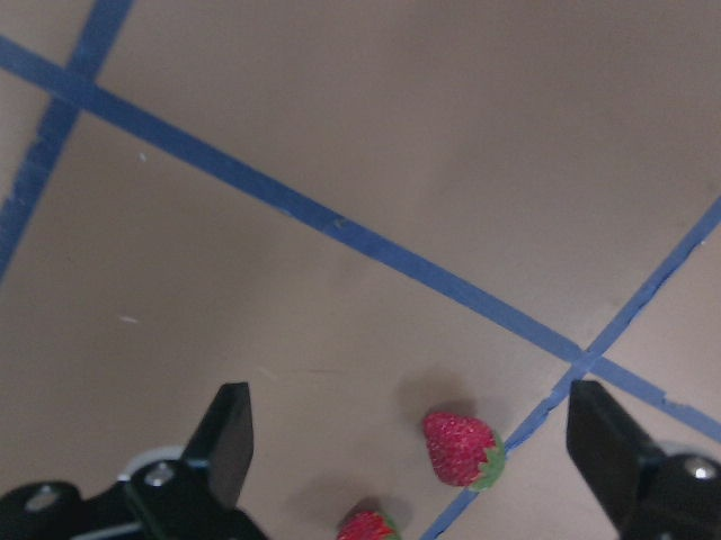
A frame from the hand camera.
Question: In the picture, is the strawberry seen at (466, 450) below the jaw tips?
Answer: yes

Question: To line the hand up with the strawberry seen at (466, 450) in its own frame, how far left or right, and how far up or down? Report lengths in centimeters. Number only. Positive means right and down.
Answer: 2.9, 5.2

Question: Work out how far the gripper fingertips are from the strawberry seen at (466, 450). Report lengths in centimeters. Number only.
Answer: 8.2

